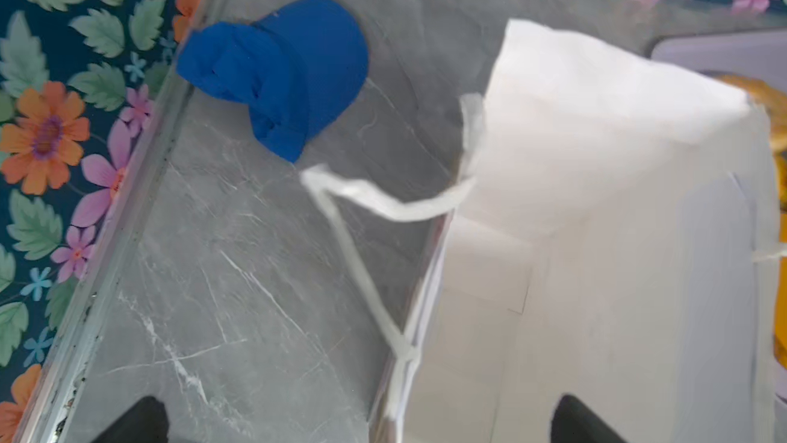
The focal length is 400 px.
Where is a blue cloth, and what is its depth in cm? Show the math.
Pixel: (291, 62)
Endpoints: (240, 24), (344, 110)
Size in the image = sqrt((344 - 240)**2 + (110 - 24)**2) = 135 px
Actual size ~ 14.5 cm
Distance from the camera = focal length * actual size / size in the image = 400 * 14.5 / 135 = 43.0 cm
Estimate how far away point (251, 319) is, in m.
0.41
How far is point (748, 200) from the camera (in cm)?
16.6
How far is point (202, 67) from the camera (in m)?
0.44
